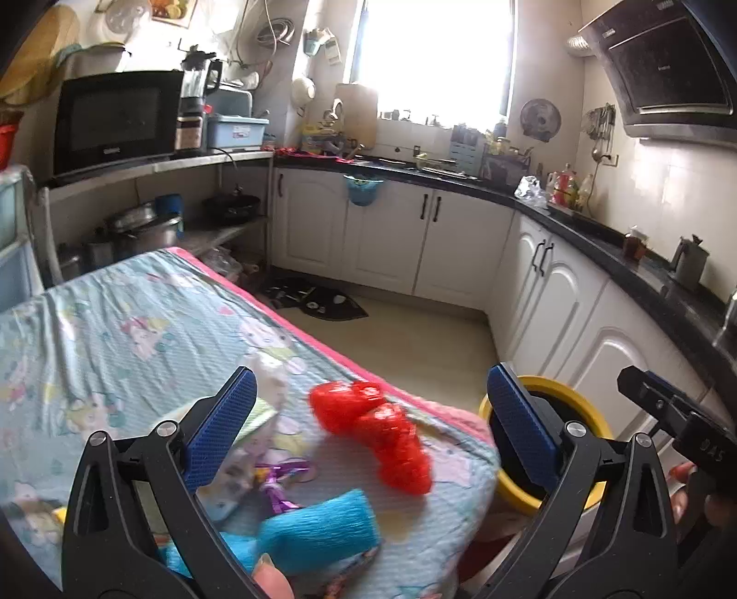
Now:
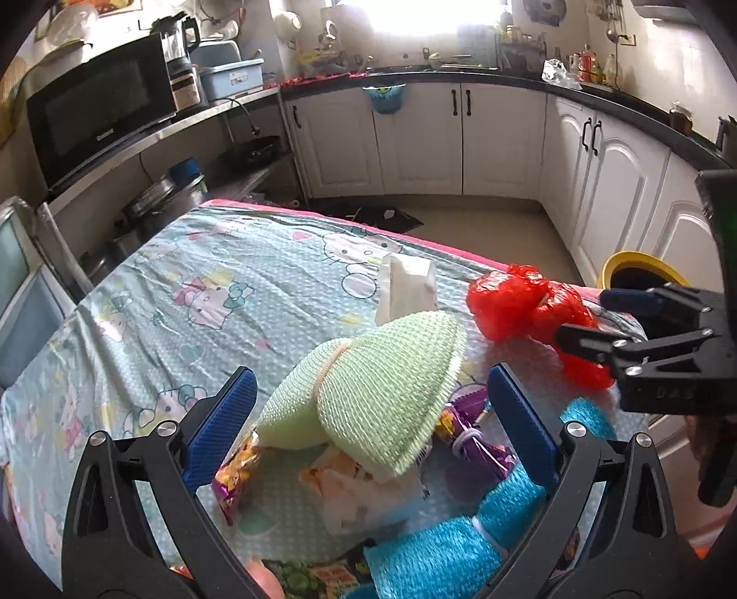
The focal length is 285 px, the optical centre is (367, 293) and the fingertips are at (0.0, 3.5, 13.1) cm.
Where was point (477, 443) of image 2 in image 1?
[271, 492]
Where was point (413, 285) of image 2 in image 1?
[265, 377]
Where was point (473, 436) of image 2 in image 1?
[271, 487]
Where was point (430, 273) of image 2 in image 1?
[280, 372]
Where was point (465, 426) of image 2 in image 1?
[271, 480]
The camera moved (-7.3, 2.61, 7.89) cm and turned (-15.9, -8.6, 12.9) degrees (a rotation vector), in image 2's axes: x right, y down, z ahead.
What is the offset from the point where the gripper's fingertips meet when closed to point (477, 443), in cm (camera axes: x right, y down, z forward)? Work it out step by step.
Match in image 1: (271, 492)
Lens distortion: too large to triangulate
Depth ≈ 13.1 cm
Right of the camera ≈ 6.0 cm
Down from the camera ≈ 8.2 cm
Offset = (right, down, depth) - fingertips = (6.0, 8.2, 13.1) - (0.0, 3.5, 13.1) = (6.0, 4.7, 0.0) cm
Between the fingers? no
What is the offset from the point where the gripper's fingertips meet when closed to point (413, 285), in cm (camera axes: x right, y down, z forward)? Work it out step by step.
Match in image 1: (265, 377)
Lens distortion: too large to triangulate
Depth ≈ 17.6 cm
Right of the camera = (x - centre x) · depth / focal length = (413 - 367) · 17.6 / 285 = 2.8 cm
Down from the camera = (y - centre y) · depth / focal length = (285 - 293) · 17.6 / 285 = -0.5 cm
Offset = (right, down, depth) - fingertips = (2.8, -0.5, 17.6) - (0.0, 3.5, 13.1) = (2.8, -4.0, 4.5) cm
Between the fingers? no
